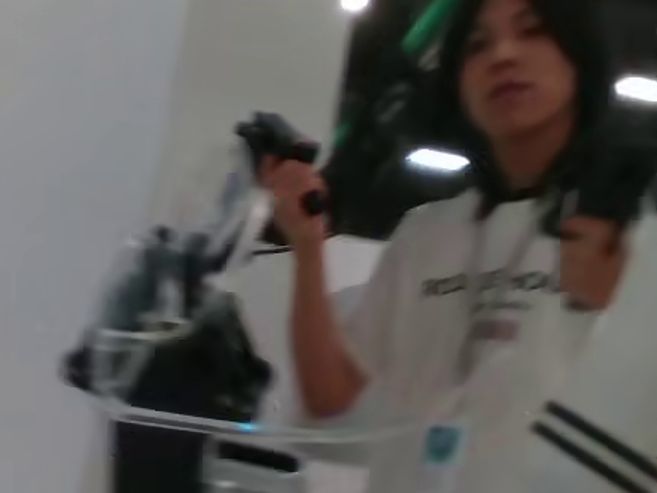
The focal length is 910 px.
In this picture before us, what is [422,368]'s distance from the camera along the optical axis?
3.770ft

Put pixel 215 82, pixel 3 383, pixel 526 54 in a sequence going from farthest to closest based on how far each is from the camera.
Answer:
pixel 215 82 > pixel 526 54 > pixel 3 383

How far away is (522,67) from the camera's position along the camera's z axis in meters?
1.119

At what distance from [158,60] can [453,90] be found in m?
0.452

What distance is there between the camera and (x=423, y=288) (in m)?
1.183

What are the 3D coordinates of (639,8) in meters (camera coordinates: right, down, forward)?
(1.675, -1.291, 5.091)

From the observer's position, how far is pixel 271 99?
1.916 meters

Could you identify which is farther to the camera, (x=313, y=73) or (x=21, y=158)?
(x=313, y=73)

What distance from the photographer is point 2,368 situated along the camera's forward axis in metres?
0.787

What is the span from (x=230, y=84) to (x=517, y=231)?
0.935 m

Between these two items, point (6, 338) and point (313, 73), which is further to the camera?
point (313, 73)

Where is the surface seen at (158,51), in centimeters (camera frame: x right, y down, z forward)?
(-16.7, -19.2, 88.5)

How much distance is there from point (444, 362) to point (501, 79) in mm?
352

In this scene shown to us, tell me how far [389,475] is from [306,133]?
0.958 metres

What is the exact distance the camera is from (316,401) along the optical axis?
112.2 centimetres

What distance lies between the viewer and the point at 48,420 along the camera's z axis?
31.25 inches

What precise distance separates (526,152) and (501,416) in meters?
0.330

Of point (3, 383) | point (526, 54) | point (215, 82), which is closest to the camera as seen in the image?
point (3, 383)

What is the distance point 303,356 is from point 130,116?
0.384 m

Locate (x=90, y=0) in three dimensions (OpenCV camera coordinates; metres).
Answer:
(-0.231, -0.238, 0.870)

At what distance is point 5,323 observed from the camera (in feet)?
2.605

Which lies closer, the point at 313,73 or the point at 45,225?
the point at 45,225

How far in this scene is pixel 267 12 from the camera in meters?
1.949
